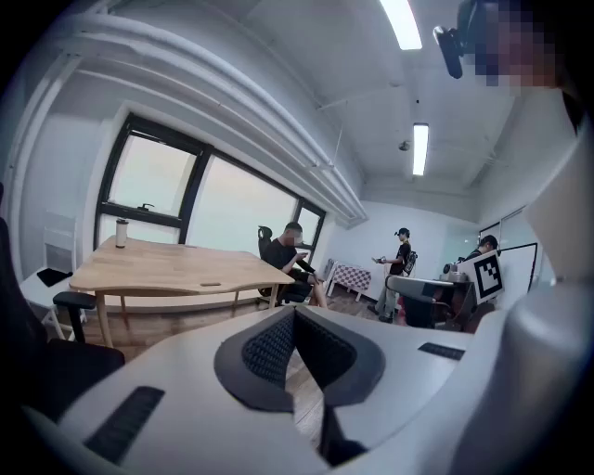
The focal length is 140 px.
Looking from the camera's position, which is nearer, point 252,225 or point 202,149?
point 202,149

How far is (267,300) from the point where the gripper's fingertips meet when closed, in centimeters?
195.3

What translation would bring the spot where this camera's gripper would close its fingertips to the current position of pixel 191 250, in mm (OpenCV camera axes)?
(-907, 56, 959)

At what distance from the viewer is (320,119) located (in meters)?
1.843

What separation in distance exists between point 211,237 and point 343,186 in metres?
1.988

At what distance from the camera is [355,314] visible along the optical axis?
220.4cm

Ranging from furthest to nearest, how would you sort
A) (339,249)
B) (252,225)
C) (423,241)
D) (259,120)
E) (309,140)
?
(339,249)
(423,241)
(252,225)
(309,140)
(259,120)

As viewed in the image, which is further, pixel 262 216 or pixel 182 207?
pixel 262 216

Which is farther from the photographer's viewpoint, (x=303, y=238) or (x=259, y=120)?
(x=303, y=238)

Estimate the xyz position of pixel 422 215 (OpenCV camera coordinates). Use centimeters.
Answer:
(292.2, -49.8, 250.7)

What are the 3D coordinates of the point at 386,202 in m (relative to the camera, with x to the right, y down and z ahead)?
(2.322, -0.879, 3.097)

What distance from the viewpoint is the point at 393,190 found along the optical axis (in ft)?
9.907

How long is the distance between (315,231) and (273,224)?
1.202 meters

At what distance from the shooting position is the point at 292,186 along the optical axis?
2076 millimetres

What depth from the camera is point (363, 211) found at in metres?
2.951

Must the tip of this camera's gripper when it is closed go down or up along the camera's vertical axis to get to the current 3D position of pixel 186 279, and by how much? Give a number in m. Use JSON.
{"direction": "down", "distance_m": 0.172}

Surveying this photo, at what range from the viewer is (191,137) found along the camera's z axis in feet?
3.536

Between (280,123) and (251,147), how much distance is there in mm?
485

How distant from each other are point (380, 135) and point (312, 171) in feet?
5.422

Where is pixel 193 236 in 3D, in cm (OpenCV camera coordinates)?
(-115.9, -1.7, 141.4)

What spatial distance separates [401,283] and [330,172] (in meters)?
1.776

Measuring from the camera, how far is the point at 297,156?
152.3cm

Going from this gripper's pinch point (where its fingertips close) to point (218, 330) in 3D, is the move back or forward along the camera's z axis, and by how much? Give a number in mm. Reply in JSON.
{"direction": "back", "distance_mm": 38}

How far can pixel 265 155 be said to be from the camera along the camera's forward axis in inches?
58.57

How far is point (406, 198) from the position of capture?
109.83 inches

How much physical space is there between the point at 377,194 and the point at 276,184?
2773mm

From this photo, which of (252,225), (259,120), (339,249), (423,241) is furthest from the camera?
(339,249)
